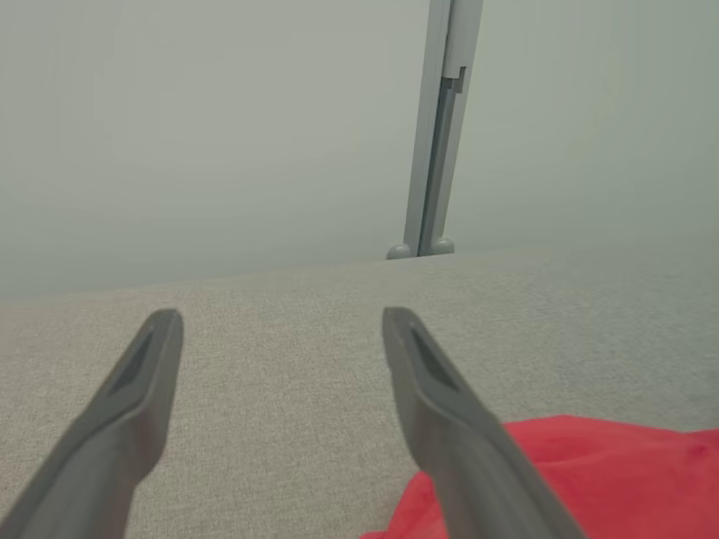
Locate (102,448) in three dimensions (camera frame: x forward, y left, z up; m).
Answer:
(0.067, 0.037, -0.026)

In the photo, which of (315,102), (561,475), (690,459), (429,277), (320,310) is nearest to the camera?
(561,475)

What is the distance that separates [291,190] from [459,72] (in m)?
0.285

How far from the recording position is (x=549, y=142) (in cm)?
82.6

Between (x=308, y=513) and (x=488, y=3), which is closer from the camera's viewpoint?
(x=308, y=513)

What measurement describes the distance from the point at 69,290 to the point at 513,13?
2.373 ft

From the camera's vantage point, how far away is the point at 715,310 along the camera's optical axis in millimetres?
444

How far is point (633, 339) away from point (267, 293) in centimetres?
28.3

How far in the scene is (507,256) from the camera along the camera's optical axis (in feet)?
1.691

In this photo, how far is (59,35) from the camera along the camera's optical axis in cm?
54.4

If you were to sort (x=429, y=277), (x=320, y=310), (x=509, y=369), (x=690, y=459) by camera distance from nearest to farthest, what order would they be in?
(x=690, y=459) < (x=509, y=369) < (x=320, y=310) < (x=429, y=277)

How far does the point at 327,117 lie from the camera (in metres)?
0.694

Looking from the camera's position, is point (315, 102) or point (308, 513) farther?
point (315, 102)

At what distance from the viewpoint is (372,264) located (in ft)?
1.615

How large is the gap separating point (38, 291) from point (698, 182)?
108.9 centimetres

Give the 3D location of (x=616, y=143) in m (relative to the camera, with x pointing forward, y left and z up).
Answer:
(0.861, -0.404, 0.200)

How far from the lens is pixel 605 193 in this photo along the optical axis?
903 millimetres

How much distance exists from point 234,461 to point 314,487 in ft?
0.151

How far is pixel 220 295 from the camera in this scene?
1.402 feet

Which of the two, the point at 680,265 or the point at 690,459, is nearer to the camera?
the point at 690,459

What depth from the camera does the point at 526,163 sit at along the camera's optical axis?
0.835 metres

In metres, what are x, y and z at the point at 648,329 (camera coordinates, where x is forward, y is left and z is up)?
(0.410, -0.218, -0.046)

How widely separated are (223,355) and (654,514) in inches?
10.05
